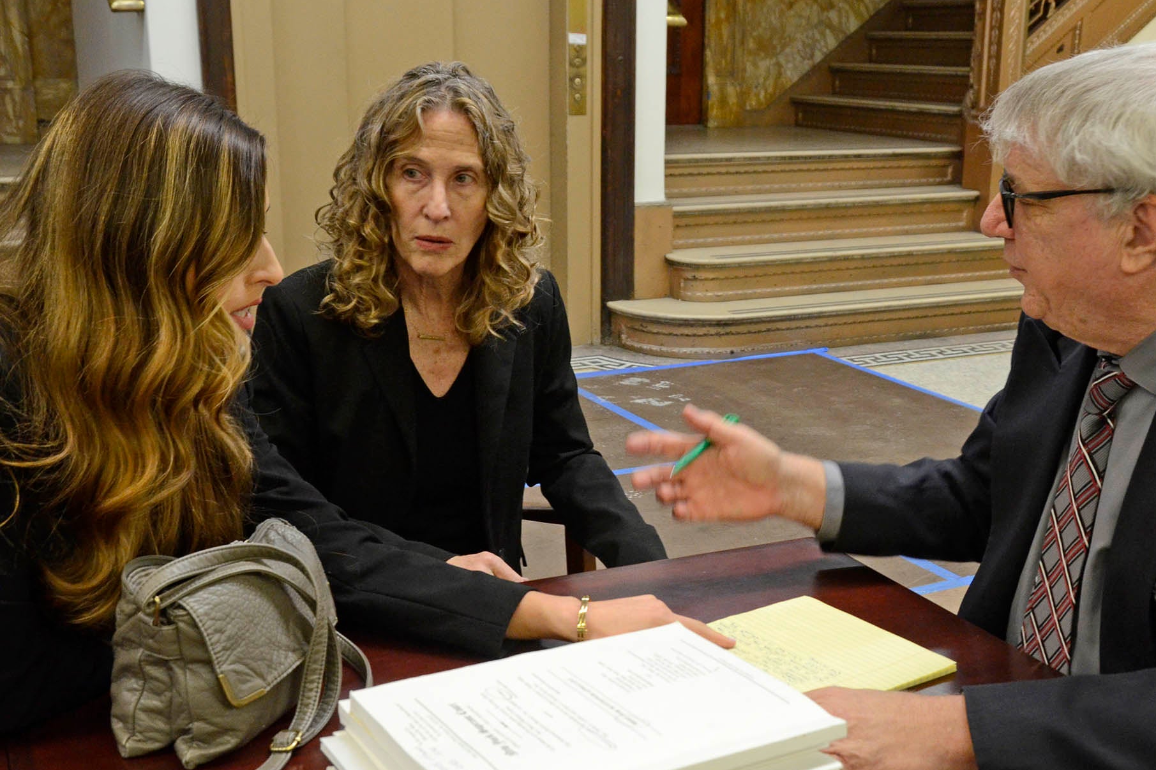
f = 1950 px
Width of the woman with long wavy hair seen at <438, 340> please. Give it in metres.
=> The real-world width of the woman with long wavy hair seen at <438, 340> is close to 0.406 m.
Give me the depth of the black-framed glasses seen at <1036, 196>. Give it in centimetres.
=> The distance from the camera to the black-framed glasses seen at <1036, 196> is 197.1 cm.
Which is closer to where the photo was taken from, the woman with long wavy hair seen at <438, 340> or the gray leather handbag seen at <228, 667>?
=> Out of the woman with long wavy hair seen at <438, 340> and the gray leather handbag seen at <228, 667>, closest to the camera is the gray leather handbag.
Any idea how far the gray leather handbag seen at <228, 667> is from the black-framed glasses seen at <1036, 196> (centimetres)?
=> Taking depth into account, the gray leather handbag seen at <228, 667> and the black-framed glasses seen at <1036, 196> are 91.7 cm apart.
